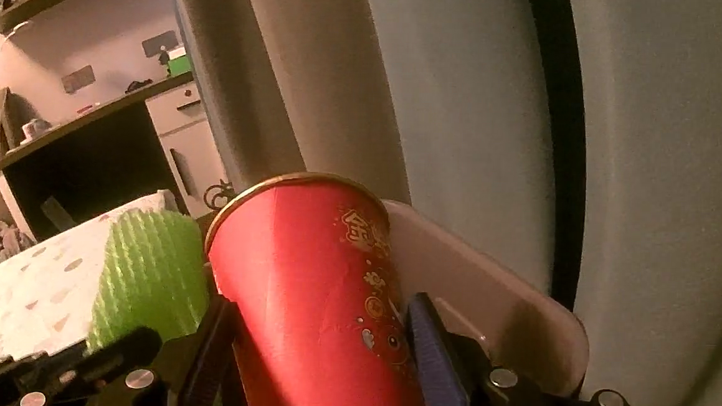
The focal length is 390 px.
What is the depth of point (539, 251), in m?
0.185
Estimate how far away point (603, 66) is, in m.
0.100
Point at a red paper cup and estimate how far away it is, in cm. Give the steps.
Pixel: (299, 251)
Edges: (244, 327), (399, 291)
Span in pixels = √((399 − 244)² + (327 − 291)²) = 159 px
Real span ≈ 4.7 cm
Distance = focal length × real span / span in pixels = 390 × 4.7 / 159 = 11.5 cm
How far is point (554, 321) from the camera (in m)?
0.161
